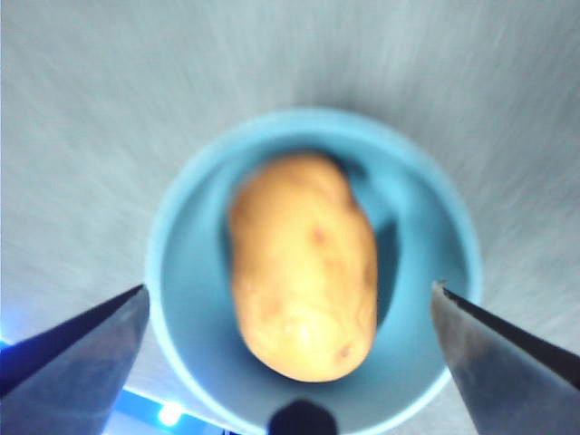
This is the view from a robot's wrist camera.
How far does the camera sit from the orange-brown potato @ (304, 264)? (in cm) From the lens, the orange-brown potato @ (304, 264) is about 14.5 centimetres away.
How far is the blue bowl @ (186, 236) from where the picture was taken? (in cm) The blue bowl @ (186, 236) has a depth from the camera of 17.2 centimetres.
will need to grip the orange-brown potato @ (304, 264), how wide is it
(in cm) The real width of the orange-brown potato @ (304, 264) is roughly 5.6 centimetres.
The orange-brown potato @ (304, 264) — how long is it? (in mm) A ruler laid along the orange-brown potato @ (304, 264) would read about 88 millimetres.
